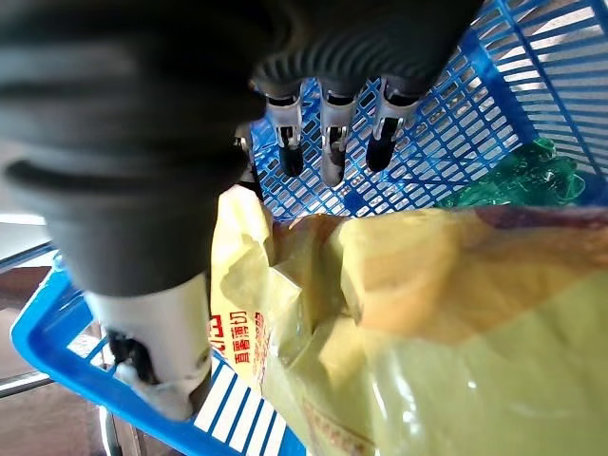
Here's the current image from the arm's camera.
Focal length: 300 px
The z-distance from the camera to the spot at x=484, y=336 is 8.5 cm.
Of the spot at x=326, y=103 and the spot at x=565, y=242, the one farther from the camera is the spot at x=326, y=103.
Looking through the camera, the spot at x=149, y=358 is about 8.6 cm away.
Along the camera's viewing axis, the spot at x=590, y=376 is 7.3 cm out.
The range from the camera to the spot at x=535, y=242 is 9.4 cm.
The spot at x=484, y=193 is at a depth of 31.5 cm.
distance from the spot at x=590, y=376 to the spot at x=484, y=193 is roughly 28.6 cm
